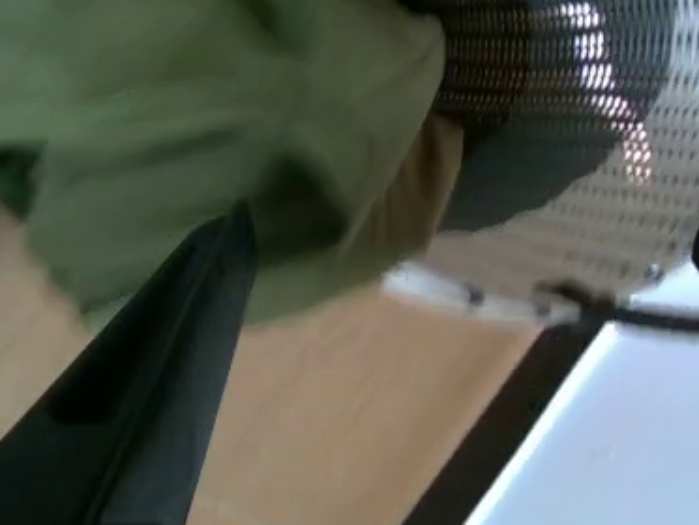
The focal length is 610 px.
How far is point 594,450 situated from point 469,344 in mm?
231

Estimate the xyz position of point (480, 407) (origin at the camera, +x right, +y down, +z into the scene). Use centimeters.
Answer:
(20.6, 22.5, 92.6)

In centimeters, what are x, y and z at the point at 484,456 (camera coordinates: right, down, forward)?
(20.7, 29.4, 90.5)

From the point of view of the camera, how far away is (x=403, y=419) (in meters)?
0.866

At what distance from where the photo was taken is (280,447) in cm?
79.6

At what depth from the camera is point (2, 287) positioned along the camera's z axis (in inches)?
24.37

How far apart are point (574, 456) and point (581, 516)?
0.273ft

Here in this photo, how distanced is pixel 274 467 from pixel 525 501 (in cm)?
35.4

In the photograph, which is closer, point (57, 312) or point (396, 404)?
point (57, 312)

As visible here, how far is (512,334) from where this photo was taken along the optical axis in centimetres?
93.5

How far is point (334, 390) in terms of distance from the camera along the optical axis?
2.647ft

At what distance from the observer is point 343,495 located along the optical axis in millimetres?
860

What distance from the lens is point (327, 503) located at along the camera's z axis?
0.850 meters

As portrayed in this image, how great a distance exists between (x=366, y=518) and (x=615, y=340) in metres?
0.454

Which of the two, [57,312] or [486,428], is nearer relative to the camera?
[57,312]

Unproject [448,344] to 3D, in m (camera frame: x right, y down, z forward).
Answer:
(0.147, 0.118, 0.874)

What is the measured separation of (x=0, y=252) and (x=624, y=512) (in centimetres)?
76.0

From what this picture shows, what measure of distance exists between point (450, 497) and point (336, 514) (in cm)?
17.1

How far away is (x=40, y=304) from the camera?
63.5cm

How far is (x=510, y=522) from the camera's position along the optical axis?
84.1cm
